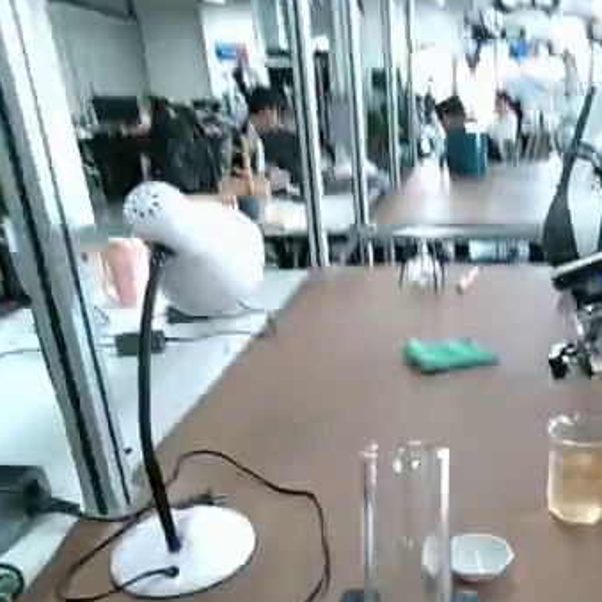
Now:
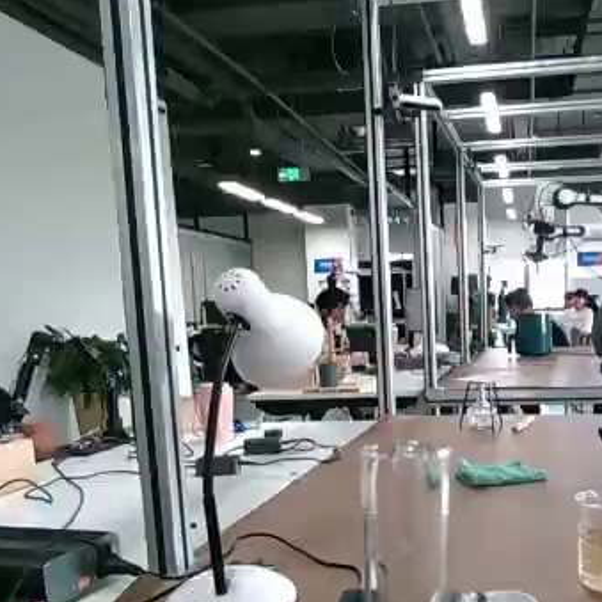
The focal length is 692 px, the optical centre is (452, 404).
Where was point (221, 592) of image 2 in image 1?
[173, 549]
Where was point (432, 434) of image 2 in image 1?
[373, 298]
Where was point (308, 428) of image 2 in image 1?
hidden
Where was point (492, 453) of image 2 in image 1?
[438, 324]
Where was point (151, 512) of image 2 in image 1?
[80, 450]
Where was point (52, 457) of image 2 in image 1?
out of view
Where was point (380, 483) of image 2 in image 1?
moved
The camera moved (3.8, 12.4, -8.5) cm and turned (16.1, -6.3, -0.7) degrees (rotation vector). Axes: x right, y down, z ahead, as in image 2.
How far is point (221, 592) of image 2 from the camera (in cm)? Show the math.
In image 1: (173, 549)
Lens distortion: small
With the camera's turn undone = (173, 549) rotated by (-16.1, 6.3, 0.7) degrees = (232, 757)
Parallax in y = 757 - 592 = 165 px
Pixels from centre = 757 - 404 = 353 px
Depth = (focal length * move down - pixels from centre * move ahead) / parallax = (692 * 12.4 - 353 * (-8.5)) / 165 = (8580.8 - (-3000.5)) / 165 = 11581.3 / 165 = 70.2 cm
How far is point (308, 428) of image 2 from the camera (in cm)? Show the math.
In image 1: hidden, so can't triangulate
Depth by eye ~ 189.1 cm
